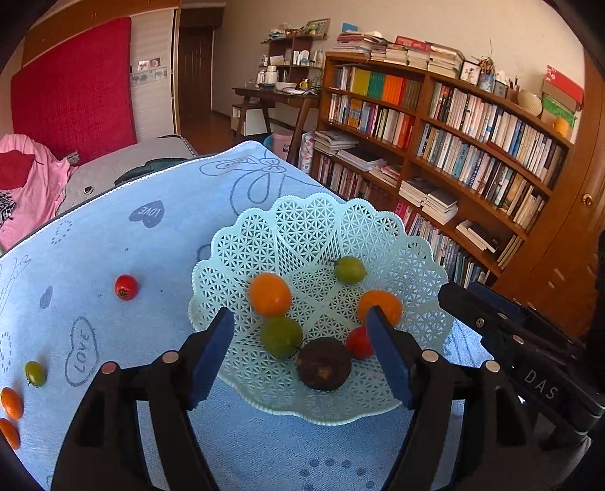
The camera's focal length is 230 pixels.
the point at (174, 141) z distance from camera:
60.8 inches.
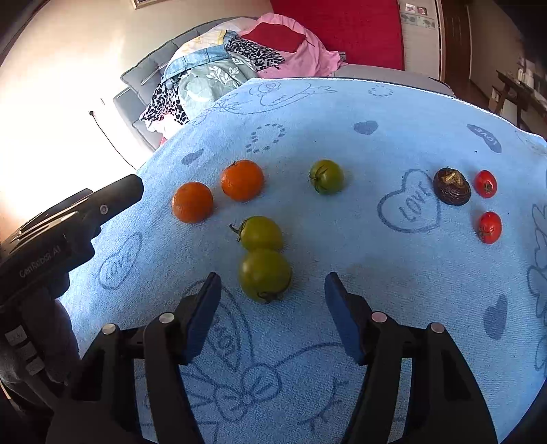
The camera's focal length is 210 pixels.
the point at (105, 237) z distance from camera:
8.8 inches.
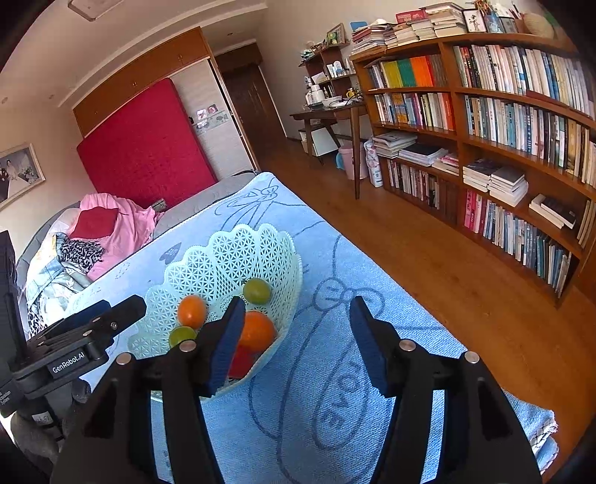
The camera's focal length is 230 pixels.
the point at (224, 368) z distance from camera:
3.1 inches.
